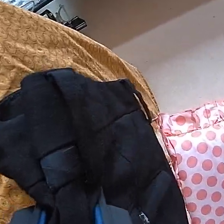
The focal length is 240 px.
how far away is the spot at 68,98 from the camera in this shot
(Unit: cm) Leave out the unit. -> 10.6
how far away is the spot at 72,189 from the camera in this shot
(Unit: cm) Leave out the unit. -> 9.8
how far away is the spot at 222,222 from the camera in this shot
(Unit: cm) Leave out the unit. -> 54.4
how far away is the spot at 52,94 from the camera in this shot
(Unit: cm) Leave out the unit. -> 10.8
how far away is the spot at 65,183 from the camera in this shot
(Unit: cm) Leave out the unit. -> 9.8
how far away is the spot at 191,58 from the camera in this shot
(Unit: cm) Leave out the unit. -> 69.4
